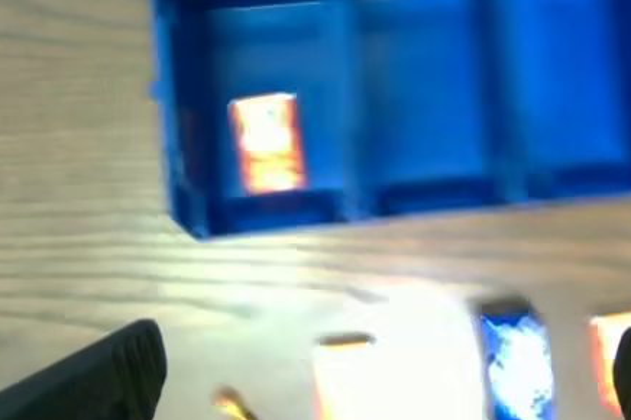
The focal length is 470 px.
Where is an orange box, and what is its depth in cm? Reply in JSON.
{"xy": [265, 115], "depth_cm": 30.6}
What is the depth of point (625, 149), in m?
0.33
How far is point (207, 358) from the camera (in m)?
0.32
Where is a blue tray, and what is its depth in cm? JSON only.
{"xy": [465, 54], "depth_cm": 33.8}
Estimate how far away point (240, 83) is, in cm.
32.7
